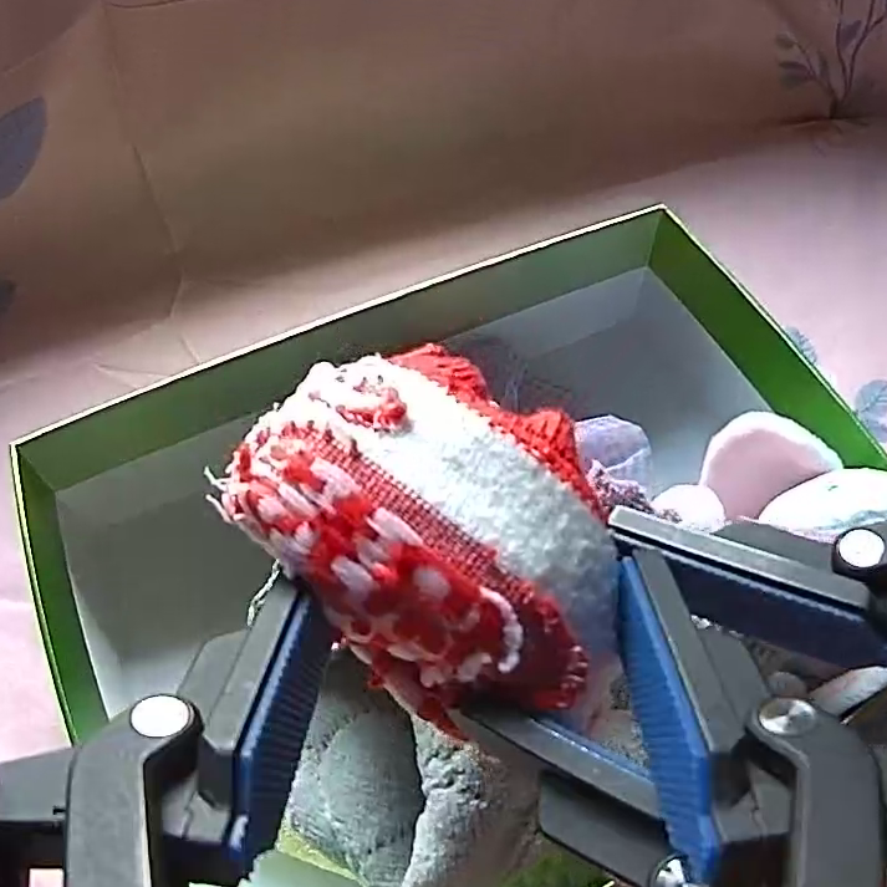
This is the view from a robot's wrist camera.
As the image shows it, is the red-white knit left or right of the green box at (621, 315)? left
Is the green box at (621, 315) located up or down from the red-white knit, as seen in the picture? up
Is the 10 cm opening of the gripper wide enough for the red-white knit? (yes/no) yes
